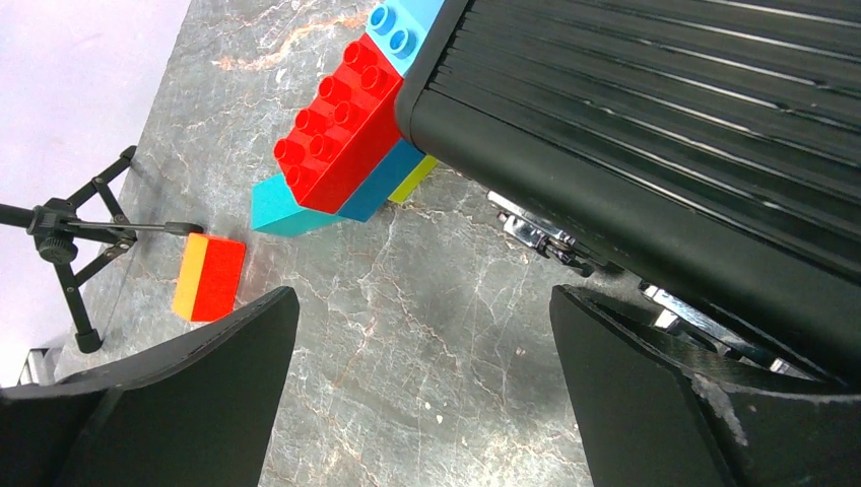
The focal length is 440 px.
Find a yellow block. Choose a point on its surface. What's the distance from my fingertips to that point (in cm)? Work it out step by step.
Where the fingertips would meet: at (424, 295), depth ≈ 14.9 cm
Yellow block: at (195, 246), depth ≈ 26.2 cm
Forward = object depth - fingertip depth = 26.2 - 14.9 = 11.3 cm
Right of the fingertips ≈ -13.9 cm
Down from the fingertips ≈ -1.7 cm
Total distance = √(forward² + right² + down²) = √(11.3² + (-13.9)² + (-1.7)²) = 18.0 cm
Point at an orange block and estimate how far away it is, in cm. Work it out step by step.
Pixel: (210, 271)
Edge pixels: (180, 273), (237, 286)
Span in the image = √((237 - 180)² + (286 - 273)²) = 58 px
Physical span ≈ 3.4 cm
Distance = focal length · physical span / span in the image = 440 · 3.4 / 58 = 25.8 cm
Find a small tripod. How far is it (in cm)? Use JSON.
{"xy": [52, 222], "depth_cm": 31.5}
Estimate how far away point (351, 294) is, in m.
0.215
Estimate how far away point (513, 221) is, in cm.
11.9
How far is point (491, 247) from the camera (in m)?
0.173
